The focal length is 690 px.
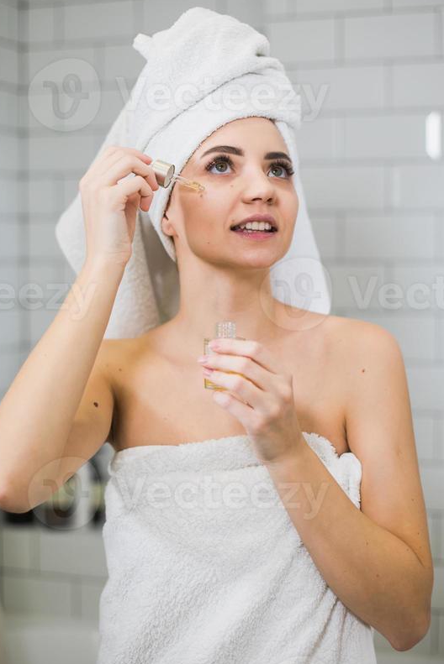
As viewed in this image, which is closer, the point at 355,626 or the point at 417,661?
the point at 355,626

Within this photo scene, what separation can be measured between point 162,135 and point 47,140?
2.21 feet

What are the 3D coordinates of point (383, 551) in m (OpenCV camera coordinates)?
(0.19, 0.26, 0.82)

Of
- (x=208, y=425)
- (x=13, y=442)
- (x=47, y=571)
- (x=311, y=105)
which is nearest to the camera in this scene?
(x=13, y=442)

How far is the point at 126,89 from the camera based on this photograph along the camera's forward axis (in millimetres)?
1462

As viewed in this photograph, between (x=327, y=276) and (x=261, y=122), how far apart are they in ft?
1.65

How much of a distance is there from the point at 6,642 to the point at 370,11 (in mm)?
1346

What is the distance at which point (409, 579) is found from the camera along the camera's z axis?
841mm

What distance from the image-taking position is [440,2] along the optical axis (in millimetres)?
1238

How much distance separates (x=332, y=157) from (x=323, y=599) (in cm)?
82

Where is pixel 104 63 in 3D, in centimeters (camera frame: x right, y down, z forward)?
(-25, -58, 147)

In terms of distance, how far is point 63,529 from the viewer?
161 centimetres

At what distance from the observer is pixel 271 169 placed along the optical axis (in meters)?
0.92

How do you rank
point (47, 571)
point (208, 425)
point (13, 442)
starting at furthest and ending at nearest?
1. point (47, 571)
2. point (208, 425)
3. point (13, 442)

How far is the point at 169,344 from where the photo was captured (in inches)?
39.9

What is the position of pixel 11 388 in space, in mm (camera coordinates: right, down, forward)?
(-249, 66, 818)

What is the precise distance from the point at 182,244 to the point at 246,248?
0.14 meters

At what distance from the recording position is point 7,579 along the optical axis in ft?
5.25

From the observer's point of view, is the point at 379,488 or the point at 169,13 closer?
the point at 379,488

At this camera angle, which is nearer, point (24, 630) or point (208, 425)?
point (208, 425)

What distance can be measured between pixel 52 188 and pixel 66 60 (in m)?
0.27

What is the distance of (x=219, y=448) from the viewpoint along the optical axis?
2.94 ft

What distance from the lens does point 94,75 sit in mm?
1471
